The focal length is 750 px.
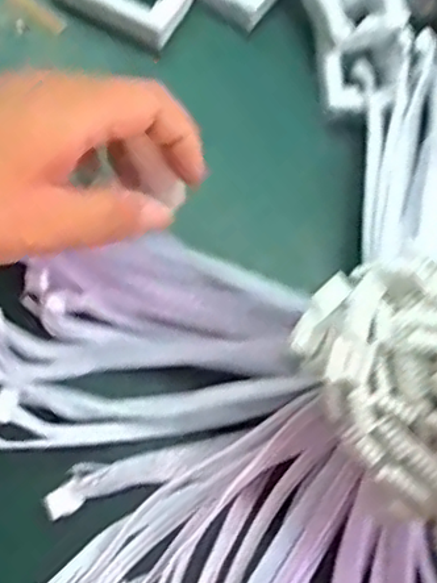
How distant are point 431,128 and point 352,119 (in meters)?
0.04

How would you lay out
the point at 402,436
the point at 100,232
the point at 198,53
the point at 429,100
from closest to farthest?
the point at 402,436 < the point at 100,232 < the point at 429,100 < the point at 198,53

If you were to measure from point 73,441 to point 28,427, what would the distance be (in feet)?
0.07

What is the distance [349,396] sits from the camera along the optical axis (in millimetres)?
243

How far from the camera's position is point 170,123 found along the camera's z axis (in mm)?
278

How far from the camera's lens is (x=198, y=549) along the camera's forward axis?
11.90 inches

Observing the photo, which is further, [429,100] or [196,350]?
[429,100]

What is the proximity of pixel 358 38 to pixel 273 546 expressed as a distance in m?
0.23

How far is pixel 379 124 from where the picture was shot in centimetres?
35.4

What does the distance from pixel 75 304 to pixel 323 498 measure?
0.426 feet

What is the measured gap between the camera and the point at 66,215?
0.26 meters

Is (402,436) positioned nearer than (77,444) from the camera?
Yes

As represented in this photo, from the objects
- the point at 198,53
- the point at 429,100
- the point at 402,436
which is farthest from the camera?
the point at 198,53

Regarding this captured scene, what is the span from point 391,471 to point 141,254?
14.4cm

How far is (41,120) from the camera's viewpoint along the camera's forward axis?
253 mm

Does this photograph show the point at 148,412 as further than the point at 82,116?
Yes

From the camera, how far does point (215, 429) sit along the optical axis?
0.32m

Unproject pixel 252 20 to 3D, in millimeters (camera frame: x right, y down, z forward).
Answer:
(17, -138, 380)

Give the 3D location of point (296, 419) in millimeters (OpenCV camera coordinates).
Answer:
(30, 50, 294)

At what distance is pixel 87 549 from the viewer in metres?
0.29

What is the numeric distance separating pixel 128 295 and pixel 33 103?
0.10 m

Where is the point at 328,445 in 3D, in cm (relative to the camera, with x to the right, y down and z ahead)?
(4.4, 6.2, 30.4)

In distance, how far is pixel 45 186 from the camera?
10.12 inches
